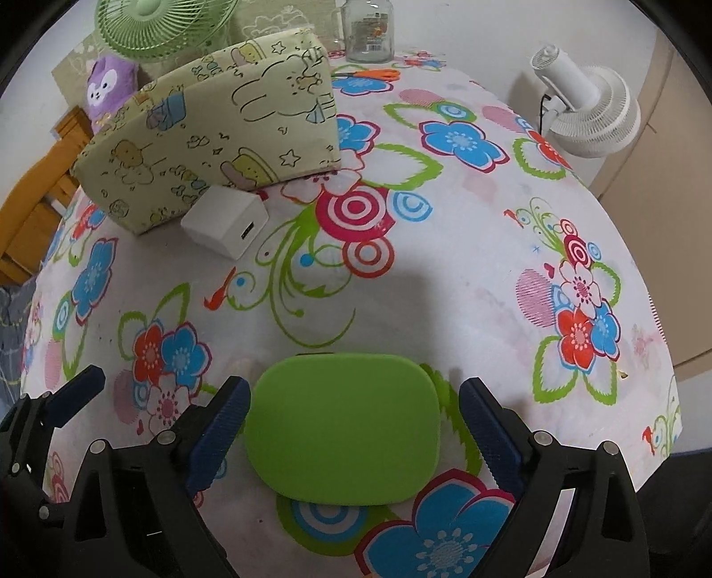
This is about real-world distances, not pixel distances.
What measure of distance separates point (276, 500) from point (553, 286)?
0.200 m

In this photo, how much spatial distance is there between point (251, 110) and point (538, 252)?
20.0cm

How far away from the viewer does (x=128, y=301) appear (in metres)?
0.158

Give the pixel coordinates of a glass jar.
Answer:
(366, 31)

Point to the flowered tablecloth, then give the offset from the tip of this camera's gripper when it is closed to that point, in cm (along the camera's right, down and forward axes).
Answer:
(445,276), offset (5.0, -5.2, 1.8)

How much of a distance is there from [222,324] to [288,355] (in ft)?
0.150

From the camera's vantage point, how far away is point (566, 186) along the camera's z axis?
17.5 centimetres

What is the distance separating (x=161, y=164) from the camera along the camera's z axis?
13.1 cm

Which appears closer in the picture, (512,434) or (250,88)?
(512,434)

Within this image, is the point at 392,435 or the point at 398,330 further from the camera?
the point at 398,330

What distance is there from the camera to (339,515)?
0.335 ft

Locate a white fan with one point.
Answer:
(587, 111)

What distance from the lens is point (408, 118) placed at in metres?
0.217

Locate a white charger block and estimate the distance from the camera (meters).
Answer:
(227,224), 0.144 meters

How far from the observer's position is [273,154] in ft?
0.510

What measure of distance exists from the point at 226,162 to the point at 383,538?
237 millimetres

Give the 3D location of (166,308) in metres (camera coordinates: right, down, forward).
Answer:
(-0.125, 0.003, 0.153)

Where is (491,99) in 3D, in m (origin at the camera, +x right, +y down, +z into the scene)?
(0.176, -0.262, 0.244)

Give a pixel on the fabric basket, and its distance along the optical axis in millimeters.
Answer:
[213, 147], 136 millimeters

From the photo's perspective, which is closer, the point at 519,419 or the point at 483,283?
the point at 519,419

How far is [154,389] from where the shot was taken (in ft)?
0.432

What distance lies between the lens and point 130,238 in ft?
0.610
